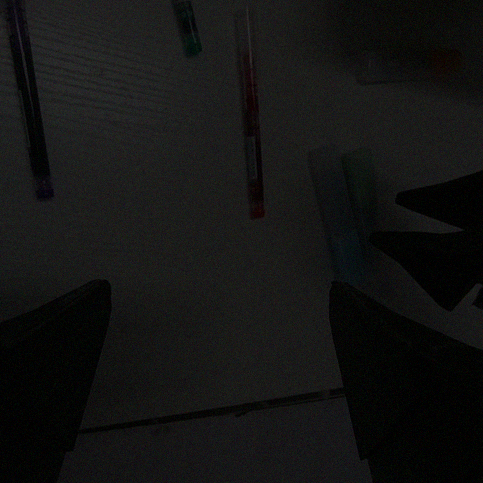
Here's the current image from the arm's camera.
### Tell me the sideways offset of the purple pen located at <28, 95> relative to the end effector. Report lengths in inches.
Something like 4.1 inches to the left.

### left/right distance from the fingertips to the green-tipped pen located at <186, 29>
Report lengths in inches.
My estimate is 1.0 inches to the left.

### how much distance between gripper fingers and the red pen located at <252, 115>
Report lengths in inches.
It's 6.5 inches.

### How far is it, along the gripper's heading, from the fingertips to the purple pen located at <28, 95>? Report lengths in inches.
About 4.4 inches along the axis.

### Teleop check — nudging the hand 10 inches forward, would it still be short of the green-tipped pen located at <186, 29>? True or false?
False

